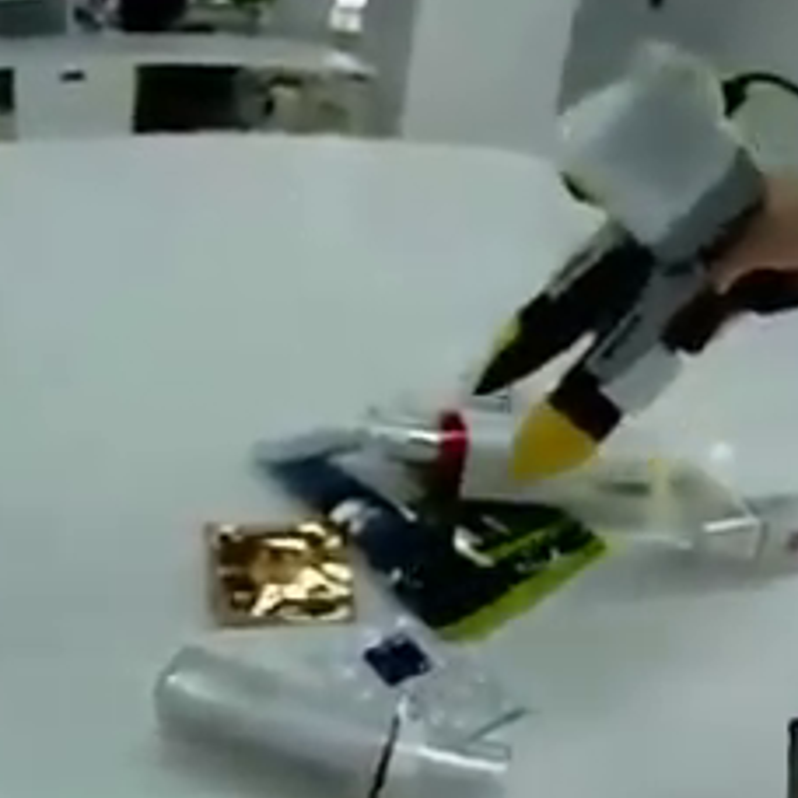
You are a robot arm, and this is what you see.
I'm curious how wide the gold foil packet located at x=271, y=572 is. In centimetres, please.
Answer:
It measures about 6.2 cm.
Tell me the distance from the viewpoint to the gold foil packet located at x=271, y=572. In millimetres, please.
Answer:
It's 322 mm away.
